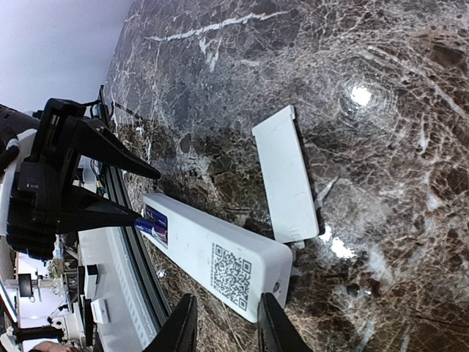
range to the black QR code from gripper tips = 1.8 cm
